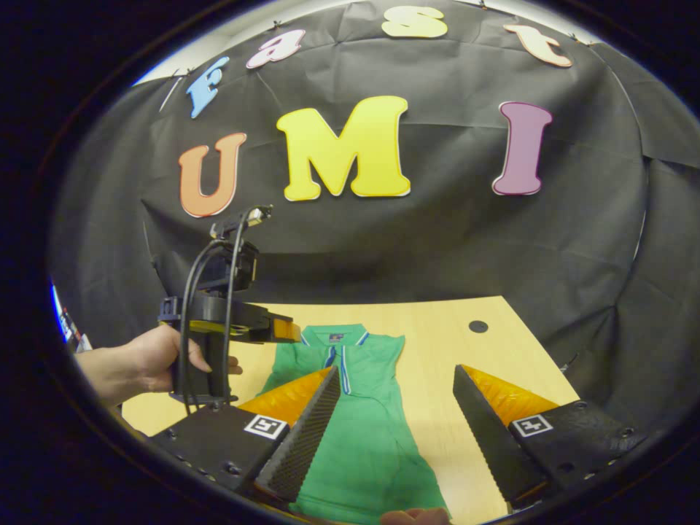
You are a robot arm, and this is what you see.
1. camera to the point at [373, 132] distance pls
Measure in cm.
52.0 cm
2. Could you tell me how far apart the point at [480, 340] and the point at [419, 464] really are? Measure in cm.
36.0 cm
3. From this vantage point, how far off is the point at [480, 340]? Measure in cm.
47.0 cm
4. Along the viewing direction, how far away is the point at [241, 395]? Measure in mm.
377 mm
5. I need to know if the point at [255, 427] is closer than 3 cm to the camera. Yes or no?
No
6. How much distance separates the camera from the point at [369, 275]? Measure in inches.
27.5 in
